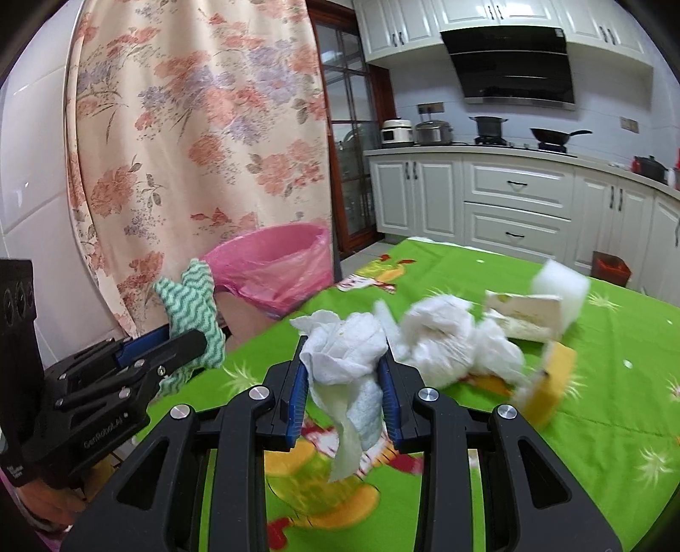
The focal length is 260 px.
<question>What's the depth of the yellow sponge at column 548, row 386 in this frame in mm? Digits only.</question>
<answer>129</answer>
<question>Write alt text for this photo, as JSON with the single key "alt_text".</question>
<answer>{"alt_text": "Black gripper jaws hold a crumpled white item over a bright green tablecloth in a kitchen with white cabinets and a floral curtain."}</answer>
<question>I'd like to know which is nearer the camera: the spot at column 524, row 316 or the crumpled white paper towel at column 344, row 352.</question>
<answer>crumpled white paper towel</answer>
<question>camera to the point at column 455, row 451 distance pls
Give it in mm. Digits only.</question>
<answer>51</answer>
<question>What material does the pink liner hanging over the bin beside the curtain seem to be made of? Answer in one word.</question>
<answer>Plastic</answer>
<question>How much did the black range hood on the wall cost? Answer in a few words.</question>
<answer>Can't tell from the photo</answer>
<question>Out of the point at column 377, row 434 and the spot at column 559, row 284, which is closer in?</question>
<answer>point at column 377, row 434</answer>
